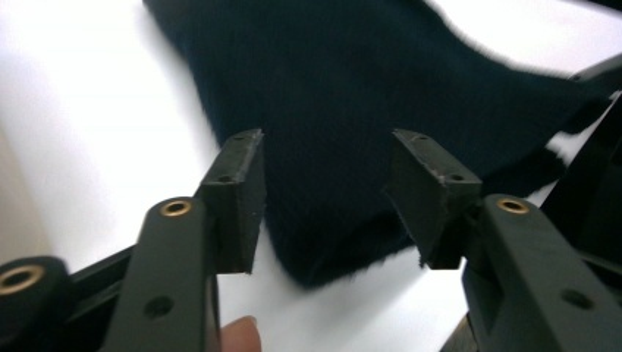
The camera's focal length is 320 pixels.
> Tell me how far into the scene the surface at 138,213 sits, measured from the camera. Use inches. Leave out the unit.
6.0
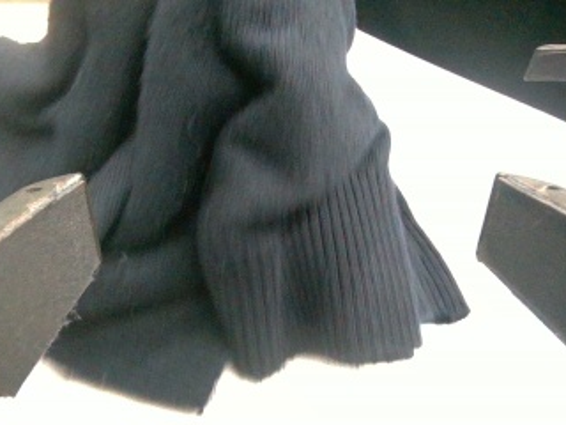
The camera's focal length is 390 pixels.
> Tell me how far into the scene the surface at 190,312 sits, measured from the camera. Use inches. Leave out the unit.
5.8
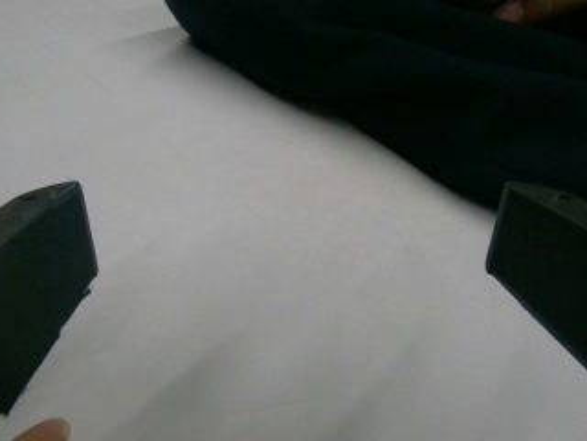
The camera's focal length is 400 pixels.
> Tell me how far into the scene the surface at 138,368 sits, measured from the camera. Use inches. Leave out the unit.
4.5
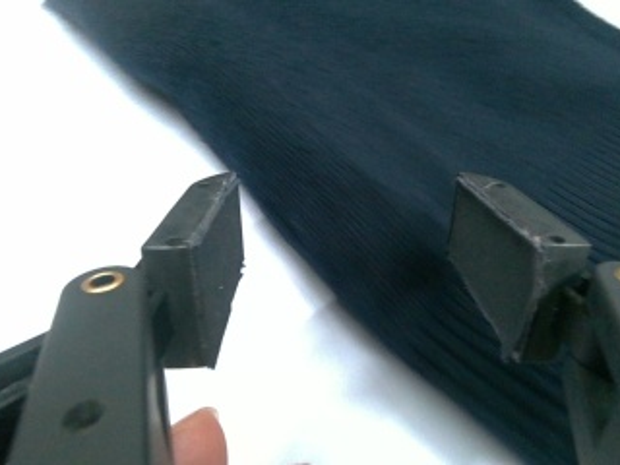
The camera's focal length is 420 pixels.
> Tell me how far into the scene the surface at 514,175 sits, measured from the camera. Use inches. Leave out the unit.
6.4
